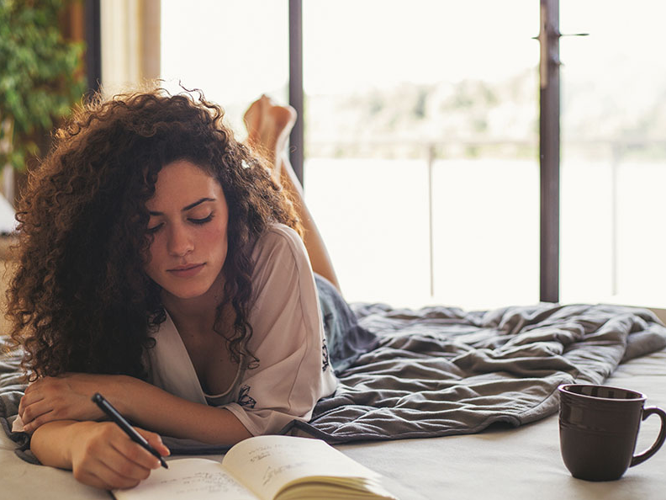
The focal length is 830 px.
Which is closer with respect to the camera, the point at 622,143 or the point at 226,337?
the point at 226,337

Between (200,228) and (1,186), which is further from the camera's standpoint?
(1,186)

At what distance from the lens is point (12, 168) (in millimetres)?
4635

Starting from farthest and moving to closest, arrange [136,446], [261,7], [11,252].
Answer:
[261,7] > [11,252] > [136,446]

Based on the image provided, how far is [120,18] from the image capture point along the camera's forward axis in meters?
4.16

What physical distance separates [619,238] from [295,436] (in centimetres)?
317

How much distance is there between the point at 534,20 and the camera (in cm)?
320

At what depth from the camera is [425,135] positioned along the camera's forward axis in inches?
252

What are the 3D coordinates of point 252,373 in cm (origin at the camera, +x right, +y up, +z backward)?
(-13, -20, -132)

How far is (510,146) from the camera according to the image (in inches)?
171

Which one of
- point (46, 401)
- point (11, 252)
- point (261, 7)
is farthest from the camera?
point (261, 7)

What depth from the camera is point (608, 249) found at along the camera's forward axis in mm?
4108

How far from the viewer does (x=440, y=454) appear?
1.19 meters

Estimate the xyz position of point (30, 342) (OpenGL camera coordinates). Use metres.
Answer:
(-0.47, -0.14, -1.26)

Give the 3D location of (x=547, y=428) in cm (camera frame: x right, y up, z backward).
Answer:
(34, -29, -134)

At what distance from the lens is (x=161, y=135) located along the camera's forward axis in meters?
1.22

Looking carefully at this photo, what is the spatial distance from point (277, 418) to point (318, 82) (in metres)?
2.89

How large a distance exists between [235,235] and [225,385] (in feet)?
0.84

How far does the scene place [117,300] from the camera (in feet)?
4.05

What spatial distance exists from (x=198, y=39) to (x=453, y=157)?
1459mm

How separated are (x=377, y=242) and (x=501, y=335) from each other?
9.00 feet

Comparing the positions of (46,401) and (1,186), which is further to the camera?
(1,186)

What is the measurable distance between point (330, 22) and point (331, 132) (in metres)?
1.56
